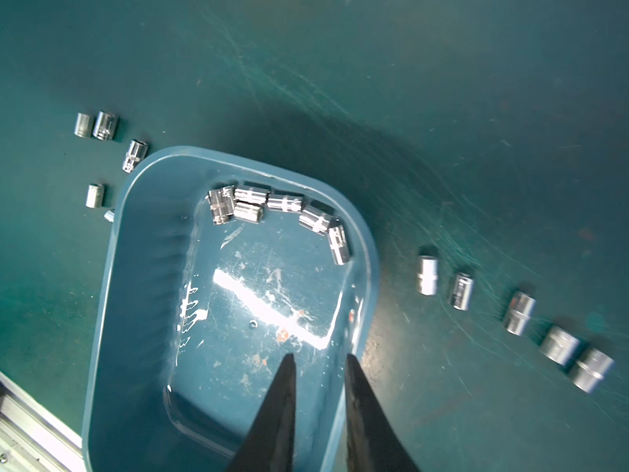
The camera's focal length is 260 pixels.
[request] How far do you reckon the surface at column 144, row 445 is from the storage box near column 141, row 285? Measure in cm. Roughly is fine.
[reply] 13 cm
[request] Estimate the distance between the camera and the surface at column 194, row 245. Measure in cm. Roughly is fine.
[reply] 22 cm
[request] the surface at column 80, row 248 vs the surface at column 457, row 363, which is further away
[reply] The surface at column 80, row 248
[request] How far from the camera would you say the storage box near column 141, row 285 is? Measure in cm. Roughly is fine.
[reply] 19 cm
[request] Need depth of the surface at column 144, row 445 from the camera. Measure in cm. Roughly is fine.
[reply] 21 cm
[request] Report the depth value at the surface at column 190, row 184. Measure in cm. Roughly is fine.
[reply] 19 cm
[request] What depth would a depth sensor at the camera report for the surface at column 288, row 254? Measure in cm. Roughly is fine.
[reply] 21 cm
